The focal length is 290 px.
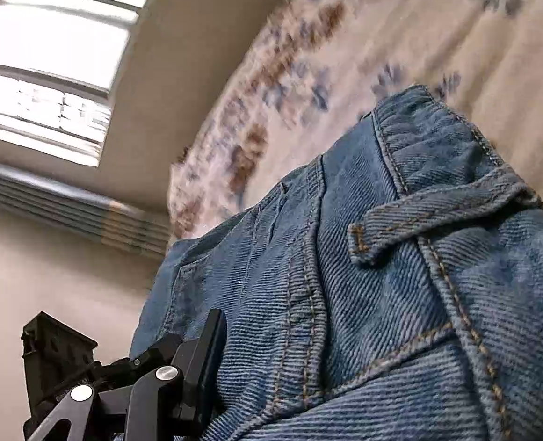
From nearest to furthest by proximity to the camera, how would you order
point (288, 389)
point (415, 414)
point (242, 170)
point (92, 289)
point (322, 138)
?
point (415, 414) → point (288, 389) → point (322, 138) → point (242, 170) → point (92, 289)

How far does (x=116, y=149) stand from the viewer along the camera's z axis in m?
1.343

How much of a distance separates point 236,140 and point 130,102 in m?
1.225

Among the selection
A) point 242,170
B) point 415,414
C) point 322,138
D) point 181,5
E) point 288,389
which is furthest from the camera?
point 181,5

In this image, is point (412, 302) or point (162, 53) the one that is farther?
point (162, 53)

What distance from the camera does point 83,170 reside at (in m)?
1.400

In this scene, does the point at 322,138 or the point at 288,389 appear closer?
the point at 288,389

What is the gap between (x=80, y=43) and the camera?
943 mm

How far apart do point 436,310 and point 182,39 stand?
1276 millimetres

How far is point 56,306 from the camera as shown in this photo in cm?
139.9

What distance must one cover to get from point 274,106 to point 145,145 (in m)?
1.365

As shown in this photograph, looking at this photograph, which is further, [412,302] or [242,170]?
[242,170]

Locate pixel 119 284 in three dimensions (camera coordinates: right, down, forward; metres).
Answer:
(-1.078, 0.436, 1.807)

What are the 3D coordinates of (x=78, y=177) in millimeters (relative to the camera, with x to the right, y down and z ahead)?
(-1142, -284, 1426)

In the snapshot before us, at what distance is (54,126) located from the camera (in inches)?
51.09

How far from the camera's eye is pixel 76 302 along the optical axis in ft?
4.950

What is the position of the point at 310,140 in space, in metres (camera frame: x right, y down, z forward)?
(0.021, -0.043, 0.150)

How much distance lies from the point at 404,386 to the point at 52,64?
173.9 cm

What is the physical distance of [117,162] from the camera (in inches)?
55.11

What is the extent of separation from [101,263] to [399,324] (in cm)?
216.9

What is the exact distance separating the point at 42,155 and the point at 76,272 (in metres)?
0.837

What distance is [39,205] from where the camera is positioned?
1.378m

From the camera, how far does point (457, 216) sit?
2.57 inches
